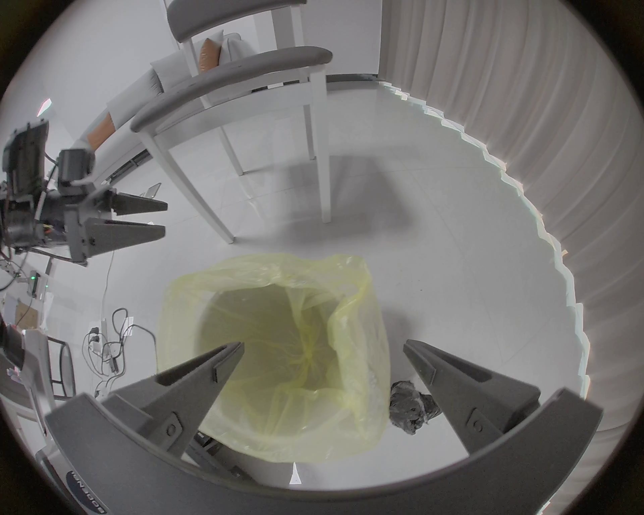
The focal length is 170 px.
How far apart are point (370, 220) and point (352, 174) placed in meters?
0.24

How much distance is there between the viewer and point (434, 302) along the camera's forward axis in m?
0.42

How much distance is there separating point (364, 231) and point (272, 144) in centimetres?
70.8

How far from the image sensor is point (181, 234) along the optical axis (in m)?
0.58

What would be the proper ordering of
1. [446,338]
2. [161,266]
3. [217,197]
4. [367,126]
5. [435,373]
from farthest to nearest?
1. [367,126]
2. [217,197]
3. [161,266]
4. [446,338]
5. [435,373]

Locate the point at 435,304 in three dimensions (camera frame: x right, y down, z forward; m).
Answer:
(0.308, 0.127, 0.416)

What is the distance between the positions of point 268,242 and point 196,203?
23.9cm

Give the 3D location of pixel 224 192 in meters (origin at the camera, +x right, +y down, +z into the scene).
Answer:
(-0.424, -0.283, 0.668)

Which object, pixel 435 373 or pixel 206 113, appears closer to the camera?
pixel 435 373

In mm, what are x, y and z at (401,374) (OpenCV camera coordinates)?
(191, 281, 350)

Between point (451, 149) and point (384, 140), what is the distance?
0.41 metres

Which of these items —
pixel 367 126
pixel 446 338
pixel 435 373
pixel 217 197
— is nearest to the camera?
pixel 435 373

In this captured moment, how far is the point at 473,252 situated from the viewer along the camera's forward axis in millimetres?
471

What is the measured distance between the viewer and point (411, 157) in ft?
2.29

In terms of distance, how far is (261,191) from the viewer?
0.64m

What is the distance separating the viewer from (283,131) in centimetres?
86.8

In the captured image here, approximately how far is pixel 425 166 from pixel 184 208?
1116 millimetres

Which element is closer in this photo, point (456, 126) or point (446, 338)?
point (446, 338)

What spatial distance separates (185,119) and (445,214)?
771mm

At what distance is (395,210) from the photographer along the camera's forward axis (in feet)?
1.83

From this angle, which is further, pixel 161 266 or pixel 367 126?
pixel 367 126

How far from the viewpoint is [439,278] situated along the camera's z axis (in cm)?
44.5

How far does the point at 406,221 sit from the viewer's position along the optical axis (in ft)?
1.76
